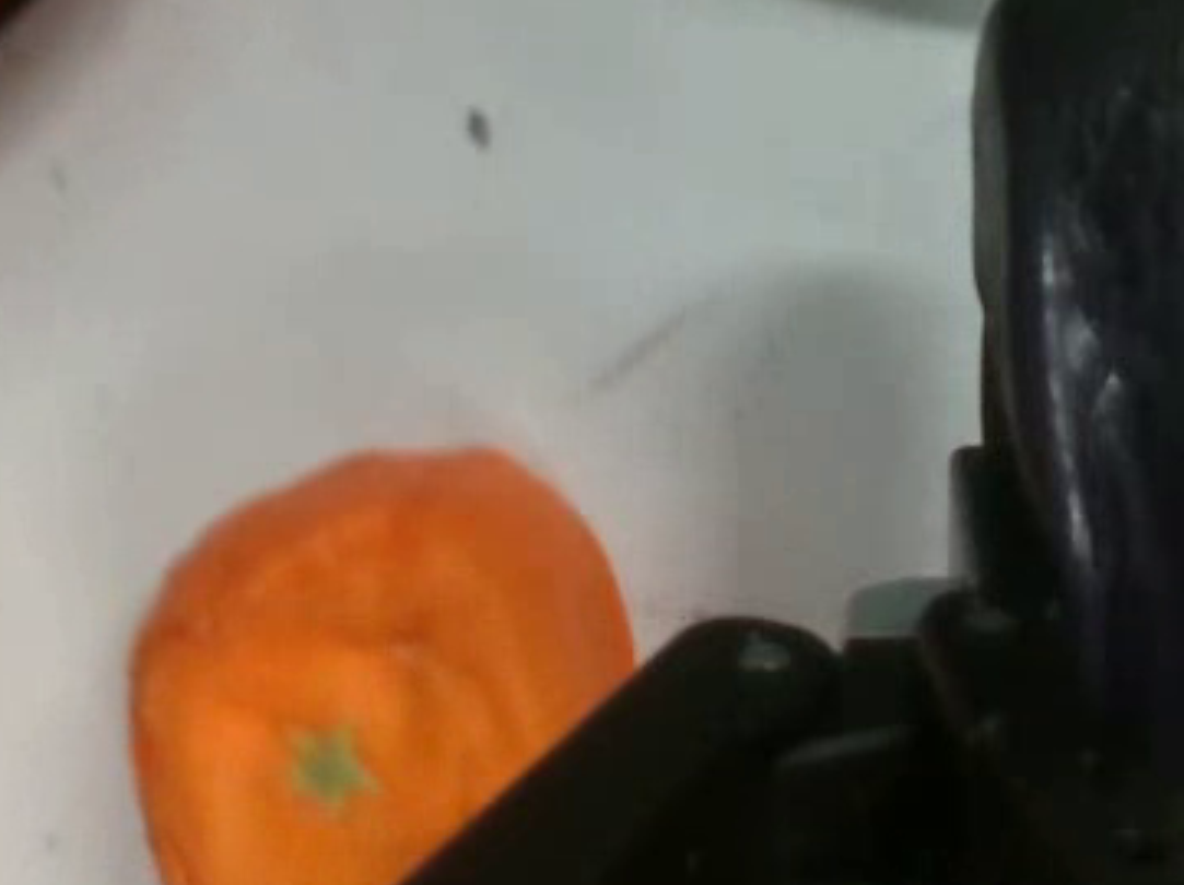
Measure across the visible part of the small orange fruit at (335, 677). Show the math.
Actual size ≈ 6.0 cm
Endpoints: (152, 843), (549, 485)
Size in pixels = sqrt((549 - 152)^2 + (843 - 485)^2) = 535 px
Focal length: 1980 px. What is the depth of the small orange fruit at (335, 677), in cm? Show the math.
Depth = focal length * actual size / size in pixels = 1980 * 6.0 / 535 = 22.2 cm
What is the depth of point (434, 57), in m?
0.268
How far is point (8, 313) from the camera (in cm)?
26.3
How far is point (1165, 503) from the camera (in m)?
0.152
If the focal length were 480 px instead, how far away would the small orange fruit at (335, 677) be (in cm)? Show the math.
Depth = focal length * actual size / size in pixels = 480 * 6.0 / 535 = 5.4 cm
